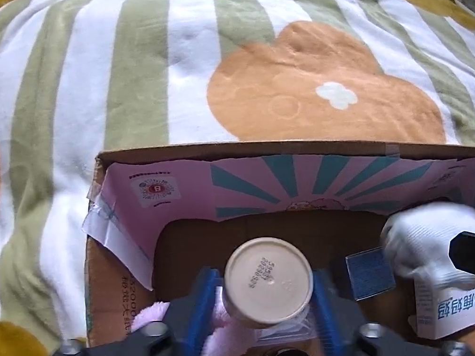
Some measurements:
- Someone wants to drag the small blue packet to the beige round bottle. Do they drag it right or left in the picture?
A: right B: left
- B
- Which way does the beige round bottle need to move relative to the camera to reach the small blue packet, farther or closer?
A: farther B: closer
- A
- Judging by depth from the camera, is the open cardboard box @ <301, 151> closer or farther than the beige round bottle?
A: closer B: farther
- B
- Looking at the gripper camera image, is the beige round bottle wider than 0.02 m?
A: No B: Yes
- B
